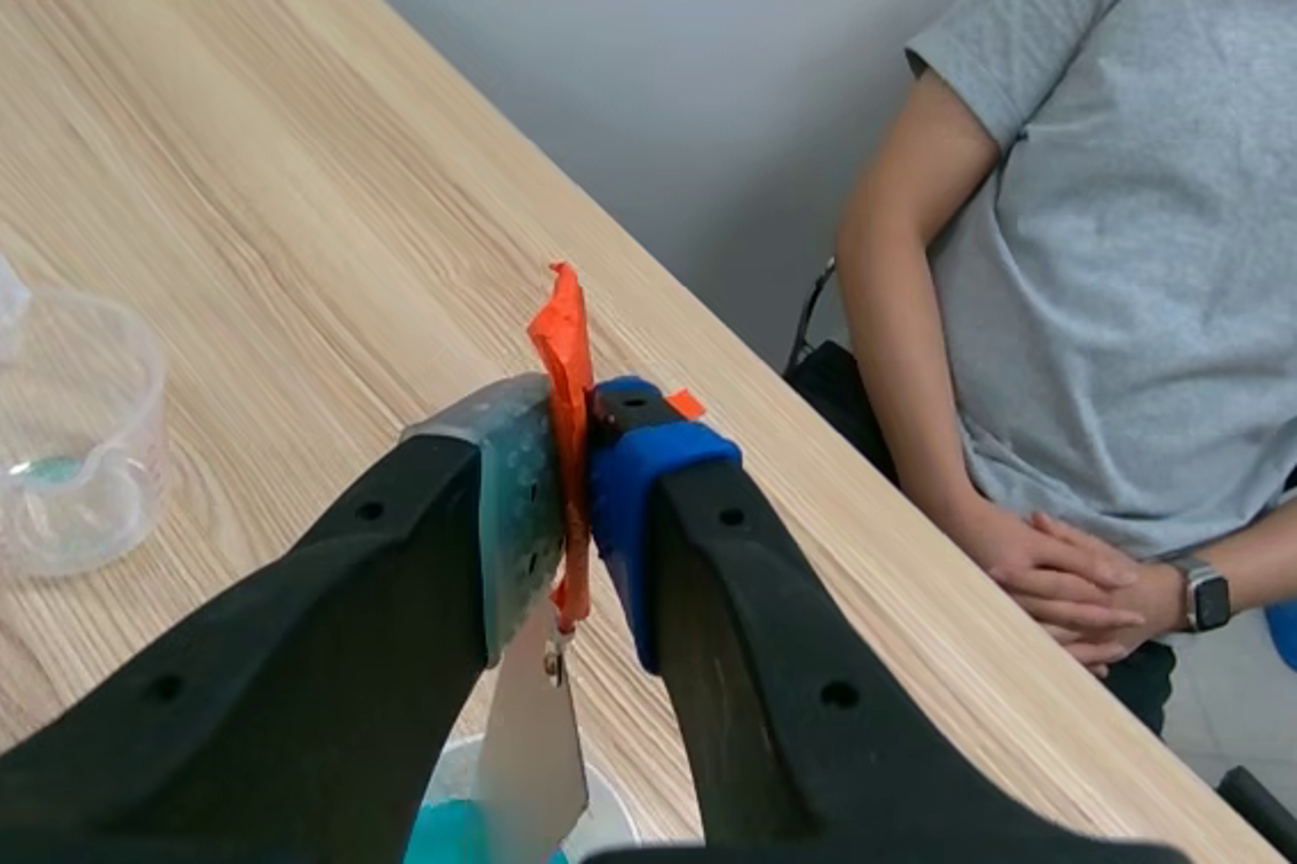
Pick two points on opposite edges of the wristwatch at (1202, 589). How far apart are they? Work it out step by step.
Real size ≈ 5.9 cm
Endpoints: (1192, 557), (1216, 629)
Size in pixels = √((1216 - 1192)² + (629 - 557)²) = 76 px
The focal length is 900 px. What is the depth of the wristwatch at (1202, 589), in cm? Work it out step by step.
Depth = focal length · real size / size in pixels = 900 · 5.9 / 76 = 69.9 cm
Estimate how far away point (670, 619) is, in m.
0.099
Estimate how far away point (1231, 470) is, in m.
0.748
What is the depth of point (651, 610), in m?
0.108
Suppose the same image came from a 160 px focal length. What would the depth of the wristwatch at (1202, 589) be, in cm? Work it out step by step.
Depth = focal length · real size / size in pixels = 160 · 5.9 / 76 = 12.4 cm
